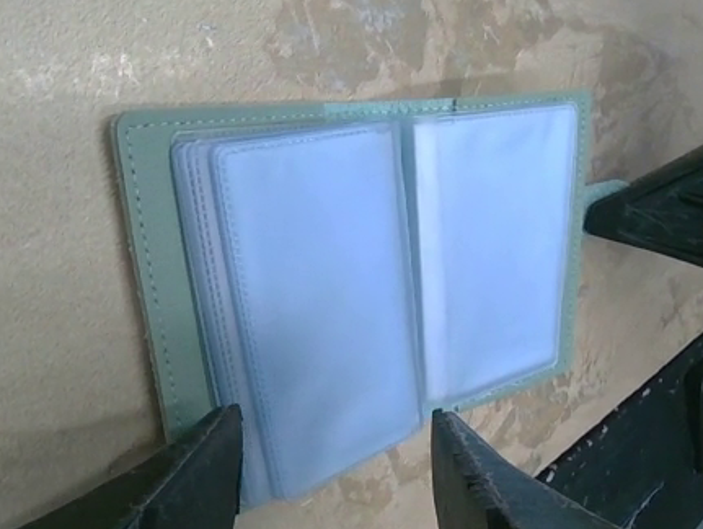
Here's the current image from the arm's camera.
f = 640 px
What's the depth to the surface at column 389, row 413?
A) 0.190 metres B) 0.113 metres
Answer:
A)
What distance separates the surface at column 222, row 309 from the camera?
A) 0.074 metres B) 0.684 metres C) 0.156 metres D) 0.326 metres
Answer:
C)
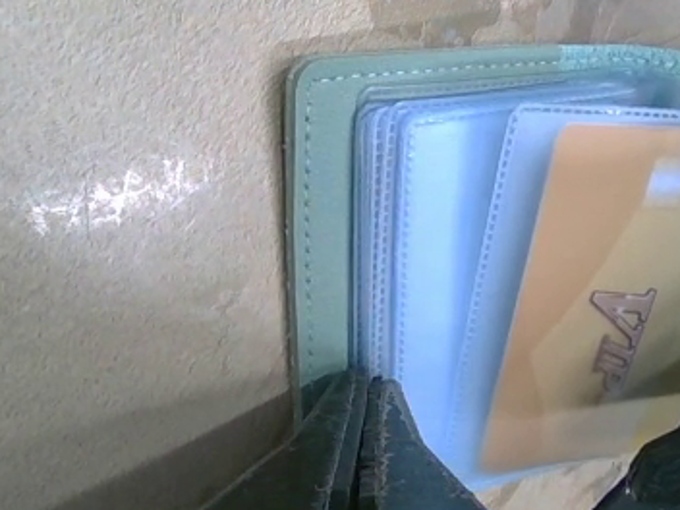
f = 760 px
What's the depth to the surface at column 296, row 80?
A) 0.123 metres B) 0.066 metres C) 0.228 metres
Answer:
A)
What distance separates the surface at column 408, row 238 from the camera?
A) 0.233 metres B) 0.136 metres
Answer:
B)
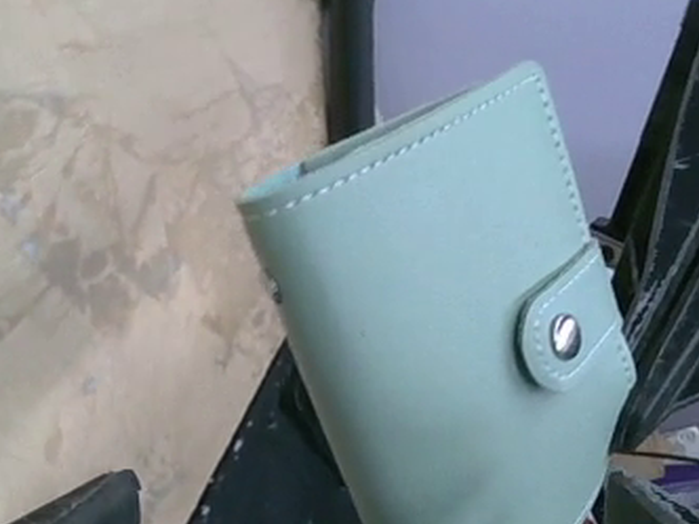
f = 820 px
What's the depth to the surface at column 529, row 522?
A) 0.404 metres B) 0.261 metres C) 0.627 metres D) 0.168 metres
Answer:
D)
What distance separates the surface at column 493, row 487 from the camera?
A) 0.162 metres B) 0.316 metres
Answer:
A)
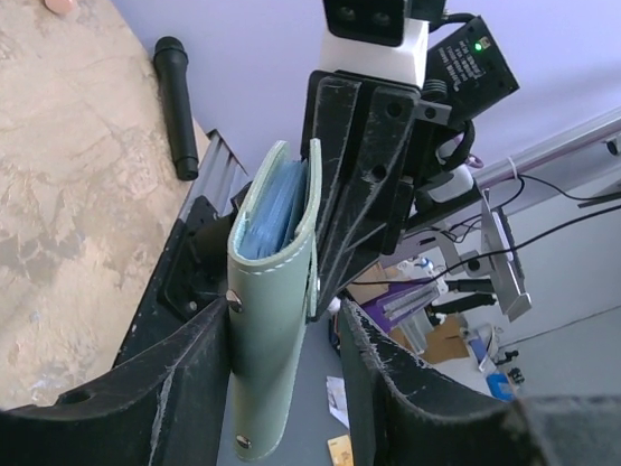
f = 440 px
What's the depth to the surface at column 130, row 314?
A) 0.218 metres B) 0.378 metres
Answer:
B)
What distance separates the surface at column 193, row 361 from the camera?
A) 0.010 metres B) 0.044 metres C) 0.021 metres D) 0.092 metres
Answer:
D)
